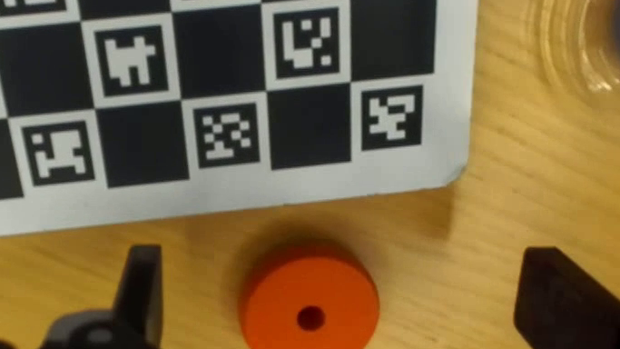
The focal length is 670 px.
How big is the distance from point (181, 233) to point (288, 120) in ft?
0.138

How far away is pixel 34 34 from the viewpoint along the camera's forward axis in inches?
5.52

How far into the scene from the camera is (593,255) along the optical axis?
7.88 inches

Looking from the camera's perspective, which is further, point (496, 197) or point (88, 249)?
point (496, 197)

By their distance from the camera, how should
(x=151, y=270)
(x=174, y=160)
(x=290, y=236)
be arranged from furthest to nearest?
(x=290, y=236) > (x=174, y=160) > (x=151, y=270)

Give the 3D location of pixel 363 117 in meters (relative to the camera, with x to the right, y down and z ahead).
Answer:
(0.012, -0.014, 0.164)

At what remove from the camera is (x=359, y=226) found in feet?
0.598

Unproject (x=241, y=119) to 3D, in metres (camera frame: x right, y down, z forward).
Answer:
(-0.017, -0.013, 0.157)

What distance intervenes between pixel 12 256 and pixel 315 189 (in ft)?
0.263

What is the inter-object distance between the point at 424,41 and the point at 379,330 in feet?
0.272

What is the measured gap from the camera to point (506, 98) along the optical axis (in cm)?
18.0

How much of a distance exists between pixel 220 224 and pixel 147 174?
1.02 inches

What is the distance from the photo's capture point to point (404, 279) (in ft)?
0.624

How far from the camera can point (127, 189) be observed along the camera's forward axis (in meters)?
0.158

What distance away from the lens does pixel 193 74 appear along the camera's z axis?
0.151m

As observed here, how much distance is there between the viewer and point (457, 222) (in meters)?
0.188

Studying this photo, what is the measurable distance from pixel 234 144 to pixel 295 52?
0.026m

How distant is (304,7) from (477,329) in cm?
10.7

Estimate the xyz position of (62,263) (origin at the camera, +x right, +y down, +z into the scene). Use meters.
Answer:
(-0.065, 0.023, 0.168)

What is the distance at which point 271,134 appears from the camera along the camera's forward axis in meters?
0.160

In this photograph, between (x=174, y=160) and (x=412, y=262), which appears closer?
(x=174, y=160)

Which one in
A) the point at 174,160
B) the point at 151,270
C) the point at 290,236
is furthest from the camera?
the point at 290,236

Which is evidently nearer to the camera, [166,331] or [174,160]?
[174,160]
